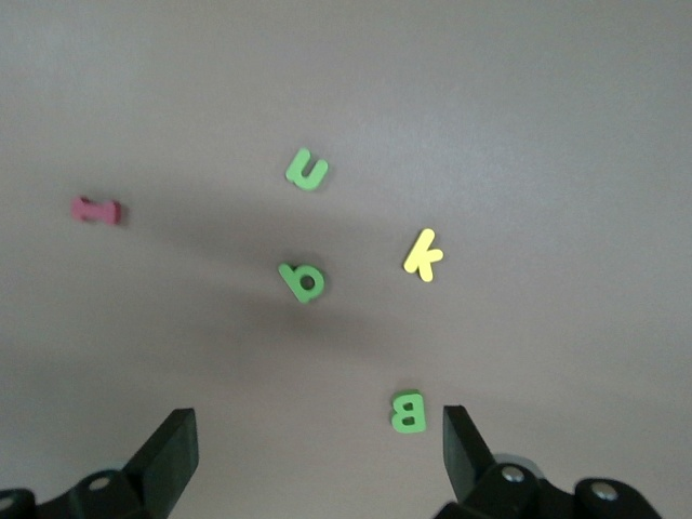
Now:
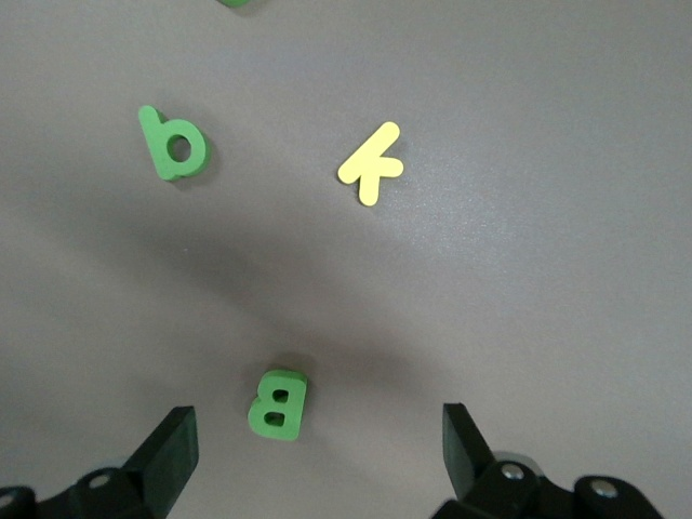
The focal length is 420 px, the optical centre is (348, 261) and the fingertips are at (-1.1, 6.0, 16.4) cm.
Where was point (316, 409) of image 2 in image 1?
[430, 408]
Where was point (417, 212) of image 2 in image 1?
[461, 279]
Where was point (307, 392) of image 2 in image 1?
[423, 400]
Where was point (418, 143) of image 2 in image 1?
[448, 235]
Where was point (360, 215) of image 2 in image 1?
[424, 289]
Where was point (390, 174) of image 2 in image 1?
[436, 259]
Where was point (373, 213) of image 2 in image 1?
[432, 286]
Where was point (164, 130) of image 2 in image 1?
[296, 274]
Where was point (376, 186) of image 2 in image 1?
[430, 269]
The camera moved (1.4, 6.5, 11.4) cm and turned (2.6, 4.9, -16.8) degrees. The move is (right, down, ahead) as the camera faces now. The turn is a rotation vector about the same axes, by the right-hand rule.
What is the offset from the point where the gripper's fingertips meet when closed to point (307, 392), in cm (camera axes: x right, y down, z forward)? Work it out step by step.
Same point in image 1: (423, 400)
Lens distortion: small
With the camera's turn undone = (423, 400) rotated by (-2.6, -4.9, 16.8) degrees = (341, 431)
Shift in y = 431 − 392 = 39 px
Pixels from centre = 431 − 261 = 170 px
Depth = (focal length × move down − pixels from centre × move ahead) ÷ shift = (420 × 6.5 − 170 × 11.4) ÷ 39 = (2730 − 1938) ÷ 39 = 792 ÷ 39 = 20.3 cm
Right of the camera = (x − centre x) × depth ÷ focal length = (307 − 348) × 20.3 ÷ 420 = -2.0 cm
Down from the camera = (y − centre y) × depth ÷ focal length = (392 − 261) × 20.3 ÷ 420 = 6.3 cm
Offset = (right, down, depth) − fingertips = (-2.0, 6.3, 20.3) − (-1.1, 6.0, 16.4) = (-0.9, 0.3, 3.9) cm
Between the fingers? no
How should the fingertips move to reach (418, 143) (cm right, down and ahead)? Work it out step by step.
Same point in image 1: (448, 235)
Lens distortion: small
With the camera's turn undone = (448, 235) rotated by (-2.6, -4.9, 16.8) degrees = (412, 278)
Shift in y = 278 − 143 = 135 px
Pixels from centre = 278 − 261 = 17 px
Depth = (focal length × move down − pixels from centre × move ahead) ÷ shift = (420 × 6.5 − 17 × 11.4) ÷ 135 = (2730 − 193.8) ÷ 135 = 2536.2 ÷ 135 = 18.8 cm
Right of the camera = (x − centre x) × depth ÷ focal length = (418 − 348) × 18.8 ÷ 420 = 3.1 cm
Down from the camera = (y − centre y) × depth ÷ focal length = (143 − 261) × 18.8 ÷ 420 = -5.3 cm
Offset = (right, down, depth) − fingertips = (3.1, -5.3, 18.8) − (-1.1, 6.0, 16.4) = (4.2, -11.3, 2.4) cm
Between the fingers? no
